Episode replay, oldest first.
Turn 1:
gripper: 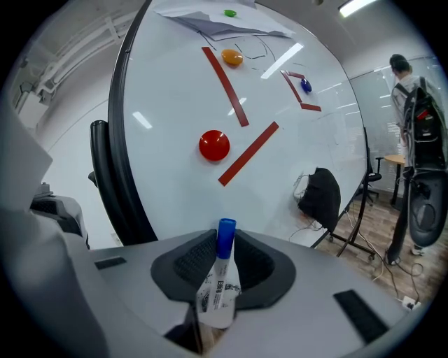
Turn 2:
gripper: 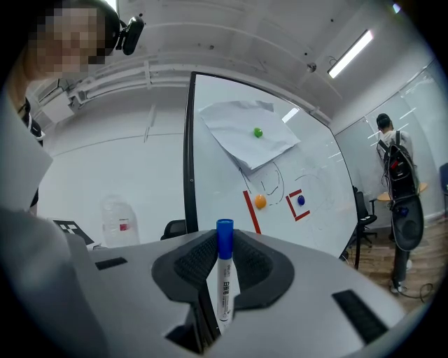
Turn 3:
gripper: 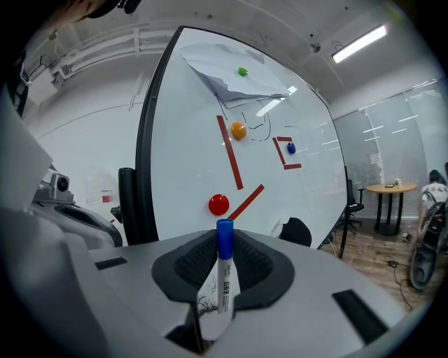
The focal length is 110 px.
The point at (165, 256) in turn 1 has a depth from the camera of 1.9 inches.
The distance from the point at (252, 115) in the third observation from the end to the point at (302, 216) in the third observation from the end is 7.4 inches.
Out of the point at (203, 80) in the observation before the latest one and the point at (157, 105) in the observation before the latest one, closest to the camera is the point at (203, 80) in the observation before the latest one.
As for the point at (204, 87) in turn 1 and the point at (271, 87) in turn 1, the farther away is the point at (271, 87) in turn 1.
